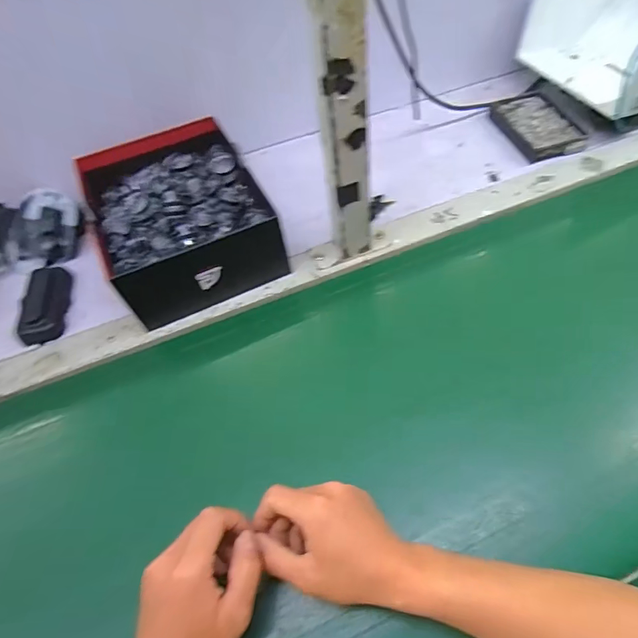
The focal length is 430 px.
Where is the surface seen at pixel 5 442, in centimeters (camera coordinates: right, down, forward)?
(-32.6, 13.2, 47.6)

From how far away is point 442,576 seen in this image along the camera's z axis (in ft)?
0.939

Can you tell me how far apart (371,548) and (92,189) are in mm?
529

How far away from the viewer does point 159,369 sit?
544 millimetres

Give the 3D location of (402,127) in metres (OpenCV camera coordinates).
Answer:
(0.133, -0.293, 0.688)

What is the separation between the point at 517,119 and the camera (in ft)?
2.184

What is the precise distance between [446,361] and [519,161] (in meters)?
0.309

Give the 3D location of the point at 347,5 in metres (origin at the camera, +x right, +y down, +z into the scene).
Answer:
(0.024, -0.234, 0.345)

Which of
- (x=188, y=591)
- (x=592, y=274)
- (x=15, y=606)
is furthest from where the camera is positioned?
(x=15, y=606)

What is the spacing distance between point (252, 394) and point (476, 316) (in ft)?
1.115

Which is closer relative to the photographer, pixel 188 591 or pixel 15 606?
pixel 188 591

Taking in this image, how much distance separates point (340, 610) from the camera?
0.329 m

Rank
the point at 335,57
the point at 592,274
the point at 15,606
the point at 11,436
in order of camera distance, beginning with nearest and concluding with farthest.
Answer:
the point at 335,57 → the point at 11,436 → the point at 592,274 → the point at 15,606

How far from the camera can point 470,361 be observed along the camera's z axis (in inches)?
24.11

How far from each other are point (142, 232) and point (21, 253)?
0.643 ft

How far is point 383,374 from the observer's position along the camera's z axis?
0.621 m

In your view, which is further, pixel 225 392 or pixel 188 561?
pixel 225 392

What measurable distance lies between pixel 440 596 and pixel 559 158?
0.604 m

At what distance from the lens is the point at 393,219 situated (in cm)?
58.3

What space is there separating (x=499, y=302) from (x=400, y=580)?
0.422 metres

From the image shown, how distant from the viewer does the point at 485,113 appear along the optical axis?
70.0cm

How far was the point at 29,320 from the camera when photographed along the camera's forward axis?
0.532 metres

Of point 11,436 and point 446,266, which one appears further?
point 446,266
